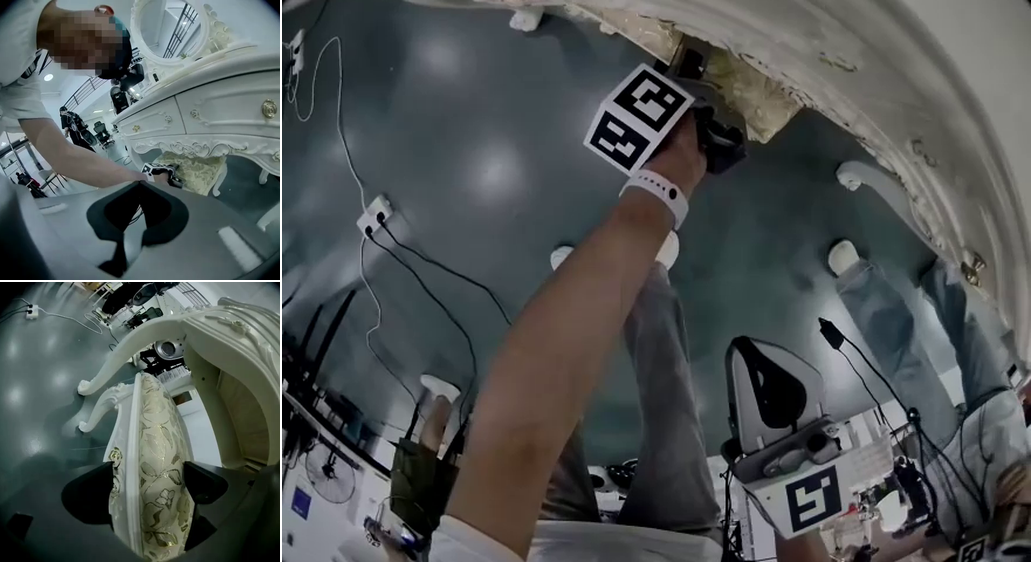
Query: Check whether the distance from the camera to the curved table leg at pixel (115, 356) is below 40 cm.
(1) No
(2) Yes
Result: 2
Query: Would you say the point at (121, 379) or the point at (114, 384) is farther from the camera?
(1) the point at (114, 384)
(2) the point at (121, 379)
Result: 2
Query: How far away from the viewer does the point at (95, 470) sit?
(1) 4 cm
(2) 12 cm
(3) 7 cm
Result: 3
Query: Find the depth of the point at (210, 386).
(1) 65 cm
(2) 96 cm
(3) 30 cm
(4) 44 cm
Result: 3
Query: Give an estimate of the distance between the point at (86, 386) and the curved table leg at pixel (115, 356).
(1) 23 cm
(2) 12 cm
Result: 1
